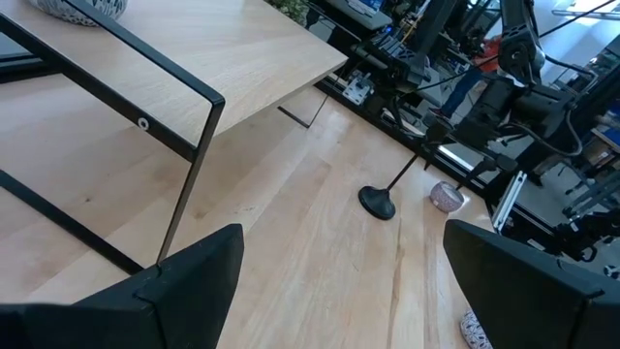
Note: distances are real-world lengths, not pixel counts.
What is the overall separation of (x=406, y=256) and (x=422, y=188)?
0.779 feet

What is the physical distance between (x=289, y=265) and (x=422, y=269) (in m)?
0.217

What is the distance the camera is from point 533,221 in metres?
0.793

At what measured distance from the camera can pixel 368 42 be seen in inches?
40.43

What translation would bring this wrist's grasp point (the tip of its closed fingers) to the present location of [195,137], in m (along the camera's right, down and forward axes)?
(-0.078, -0.042, 0.071)

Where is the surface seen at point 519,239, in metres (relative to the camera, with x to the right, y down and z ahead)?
(0.536, 0.161, 0.804)

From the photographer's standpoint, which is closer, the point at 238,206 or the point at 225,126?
the point at 225,126

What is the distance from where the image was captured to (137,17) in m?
0.256

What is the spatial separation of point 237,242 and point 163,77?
162 mm

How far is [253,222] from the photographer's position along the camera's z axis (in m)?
0.358

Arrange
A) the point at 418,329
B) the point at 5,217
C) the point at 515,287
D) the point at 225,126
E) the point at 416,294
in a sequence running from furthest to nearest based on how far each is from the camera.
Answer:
the point at 416,294 > the point at 418,329 > the point at 5,217 > the point at 225,126 > the point at 515,287

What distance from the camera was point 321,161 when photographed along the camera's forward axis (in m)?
0.527

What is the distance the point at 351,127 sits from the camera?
69.5 centimetres

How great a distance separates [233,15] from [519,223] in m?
0.809

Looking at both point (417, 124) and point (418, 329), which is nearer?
point (418, 329)

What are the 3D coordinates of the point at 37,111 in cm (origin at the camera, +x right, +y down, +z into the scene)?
(-28.2, -6.8, 31.8)

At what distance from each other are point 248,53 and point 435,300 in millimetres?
380

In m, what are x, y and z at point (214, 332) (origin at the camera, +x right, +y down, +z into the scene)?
(-0.026, 0.041, 0.084)

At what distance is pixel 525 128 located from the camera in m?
0.539

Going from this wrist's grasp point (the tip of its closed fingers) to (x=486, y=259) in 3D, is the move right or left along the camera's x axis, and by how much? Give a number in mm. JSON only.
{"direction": "right", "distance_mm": 37}

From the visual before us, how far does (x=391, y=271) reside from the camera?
1.353 ft

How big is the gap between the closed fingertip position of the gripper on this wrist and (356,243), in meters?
0.321

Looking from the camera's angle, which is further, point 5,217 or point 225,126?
point 5,217

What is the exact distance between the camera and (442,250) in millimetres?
511

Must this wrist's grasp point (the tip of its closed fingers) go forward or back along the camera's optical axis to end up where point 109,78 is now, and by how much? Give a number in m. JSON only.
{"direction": "forward", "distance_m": 0.075}

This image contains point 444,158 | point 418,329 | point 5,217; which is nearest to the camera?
point 5,217

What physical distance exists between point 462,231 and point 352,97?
28.48 inches
